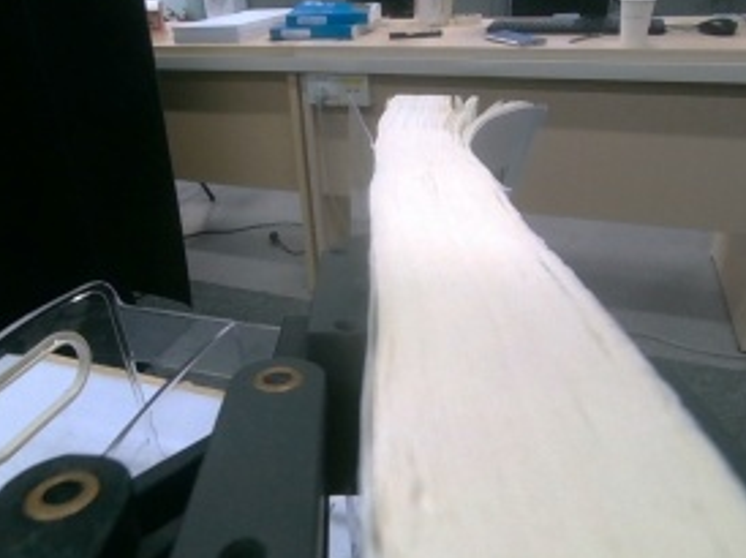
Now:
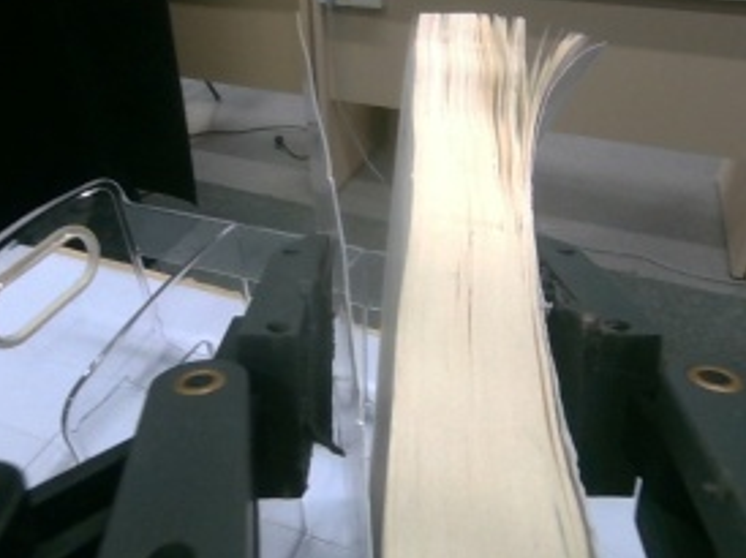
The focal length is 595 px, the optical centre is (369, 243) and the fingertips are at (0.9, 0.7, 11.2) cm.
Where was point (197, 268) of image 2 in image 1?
[194, 370]
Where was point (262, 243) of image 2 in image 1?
[262, 341]
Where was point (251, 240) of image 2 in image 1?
[250, 339]
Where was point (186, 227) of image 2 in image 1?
[182, 327]
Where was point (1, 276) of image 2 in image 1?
out of view
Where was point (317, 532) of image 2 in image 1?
out of view
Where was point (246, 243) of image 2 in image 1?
[245, 342]
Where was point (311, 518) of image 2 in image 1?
out of view
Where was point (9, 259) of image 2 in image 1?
out of view
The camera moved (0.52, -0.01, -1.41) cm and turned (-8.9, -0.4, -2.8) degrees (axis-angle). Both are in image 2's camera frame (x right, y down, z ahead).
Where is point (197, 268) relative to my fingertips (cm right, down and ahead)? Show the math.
Same point in image 1: (194, 370)
Lens distortion: small
Corrected for the turn = (194, 370) rotated by (8.9, 0.4, 2.8) degrees = (198, 267)
Shift in x = 198 - 197 = 1 px, too small to triangulate
Depth ≈ 35.3 cm
Right of the camera = (x - centre x) * depth / focal length = (197 - 369) * 35.3 / 595 = -10.2 cm
Down from the camera = (y - centre y) * depth / focal length = (268 - 243) * 35.3 / 595 = 1.5 cm
Offset = (right, down, depth) - fingertips = (-10.2, 1.5, 35.3) - (0.9, 0.7, 11.2) = (-11.1, 0.8, 24.1) cm
If I closed now, would that point be between the fingertips? no
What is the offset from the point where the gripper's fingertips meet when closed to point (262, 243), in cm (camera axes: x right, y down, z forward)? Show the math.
Same point in image 1: (262, 341)
Lens distortion: small
Corrected for the turn = (262, 341) rotated by (8.9, 0.4, 2.8) degrees = (265, 243)
Shift in x = 265 - 262 = 3 px, too small to triangulate
Depth ≈ 33.6 cm
Right of the camera = (x - centre x) * depth / focal length = (262 - 369) * 33.6 / 595 = -6.0 cm
Down from the camera = (y - centre y) * depth / focal length = (243 - 243) * 33.6 / 595 = 0.0 cm
Offset = (right, down, depth) - fingertips = (-6.0, 0.0, 33.6) - (0.9, 0.7, 11.2) = (-6.9, -0.7, 22.4) cm
If I closed now, would that point be between the fingertips? no
